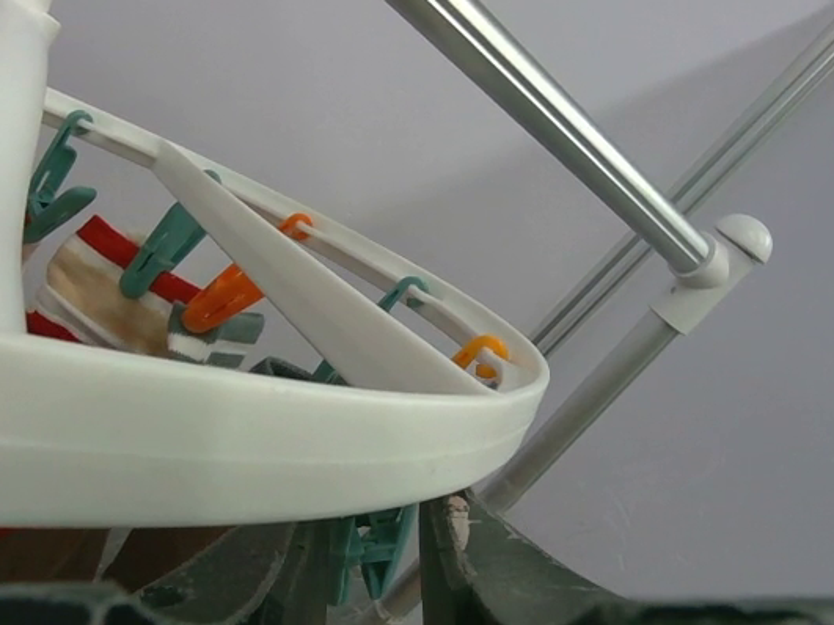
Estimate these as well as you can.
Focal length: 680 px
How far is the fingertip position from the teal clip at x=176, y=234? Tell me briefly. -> 21.8 cm in a straight line.
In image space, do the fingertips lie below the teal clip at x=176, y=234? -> Yes.
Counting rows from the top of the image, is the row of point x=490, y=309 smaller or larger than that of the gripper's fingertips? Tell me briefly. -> The row number is smaller for point x=490, y=309.
